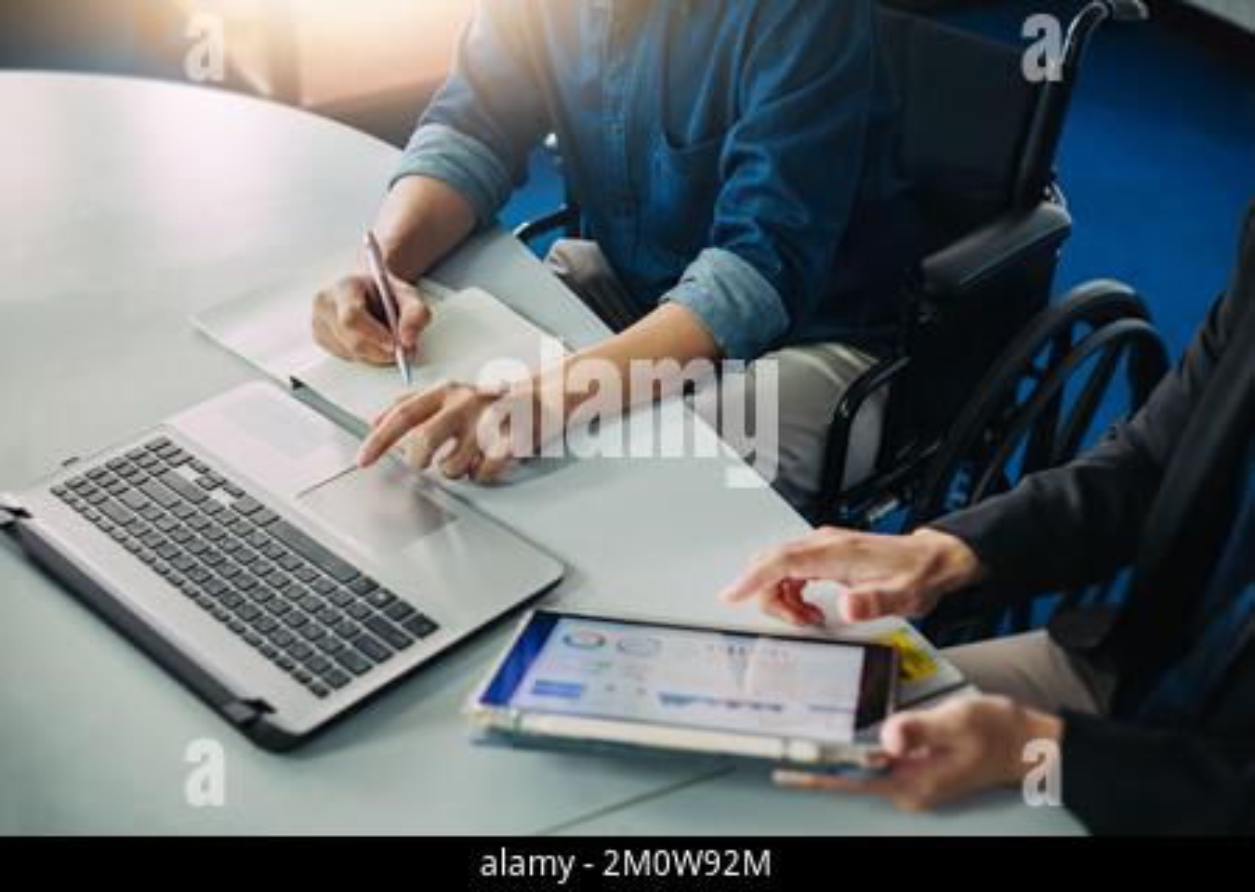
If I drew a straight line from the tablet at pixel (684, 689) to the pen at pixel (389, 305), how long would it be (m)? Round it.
Approx. 0.5 m
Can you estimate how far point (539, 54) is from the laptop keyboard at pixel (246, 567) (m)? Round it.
Approx. 0.7 m
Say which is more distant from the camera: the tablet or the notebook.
The notebook
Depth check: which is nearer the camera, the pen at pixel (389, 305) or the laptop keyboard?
The laptop keyboard
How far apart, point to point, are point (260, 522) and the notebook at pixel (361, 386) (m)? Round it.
Approx. 0.2 m
